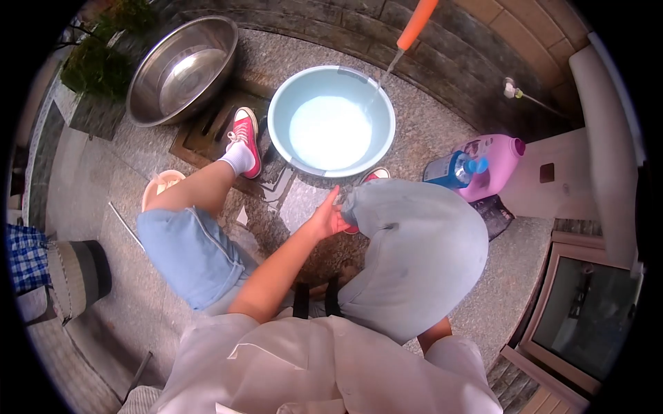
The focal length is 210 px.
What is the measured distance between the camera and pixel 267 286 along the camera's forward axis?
32.7cm

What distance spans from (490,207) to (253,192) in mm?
856

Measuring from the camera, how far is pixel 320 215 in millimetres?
474

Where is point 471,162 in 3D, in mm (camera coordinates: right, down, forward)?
(391, -140, 470)

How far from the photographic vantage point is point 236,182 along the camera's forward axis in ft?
2.250

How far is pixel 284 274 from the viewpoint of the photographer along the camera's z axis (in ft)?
1.172

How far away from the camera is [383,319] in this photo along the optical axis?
28.1cm

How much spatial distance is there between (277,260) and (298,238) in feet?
0.244

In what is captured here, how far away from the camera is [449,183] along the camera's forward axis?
568 mm

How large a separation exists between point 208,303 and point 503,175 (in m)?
0.805

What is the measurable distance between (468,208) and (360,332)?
0.742ft

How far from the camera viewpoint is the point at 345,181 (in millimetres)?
706

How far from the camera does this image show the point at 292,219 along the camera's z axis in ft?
2.284

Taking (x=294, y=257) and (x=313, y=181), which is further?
(x=313, y=181)

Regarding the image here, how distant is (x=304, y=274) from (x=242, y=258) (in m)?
0.337

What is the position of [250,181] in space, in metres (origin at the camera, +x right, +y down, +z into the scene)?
(-0.267, -0.112, 0.689)

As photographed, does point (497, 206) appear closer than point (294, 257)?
No

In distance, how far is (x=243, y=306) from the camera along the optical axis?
0.314 m

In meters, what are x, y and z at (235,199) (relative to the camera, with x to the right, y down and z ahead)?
(-0.323, -0.052, 0.693)

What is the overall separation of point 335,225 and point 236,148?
0.379 metres
